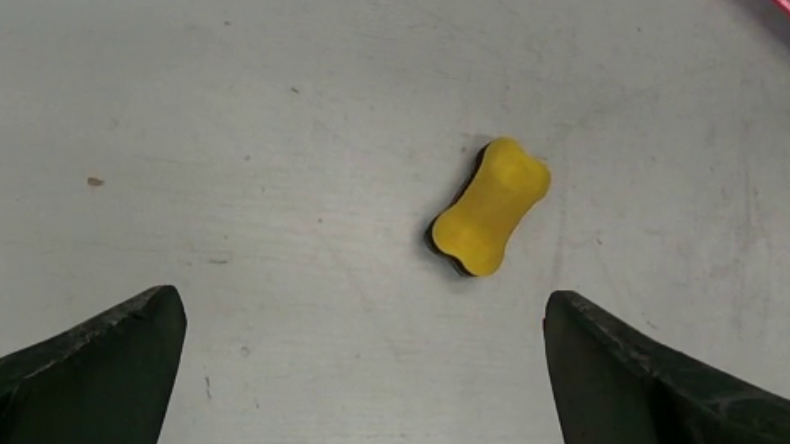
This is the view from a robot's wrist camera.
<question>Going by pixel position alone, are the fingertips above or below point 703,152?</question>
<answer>below</answer>
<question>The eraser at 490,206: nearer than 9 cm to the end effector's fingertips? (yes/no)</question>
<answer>no</answer>
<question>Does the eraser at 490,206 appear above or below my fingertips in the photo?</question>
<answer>above</answer>
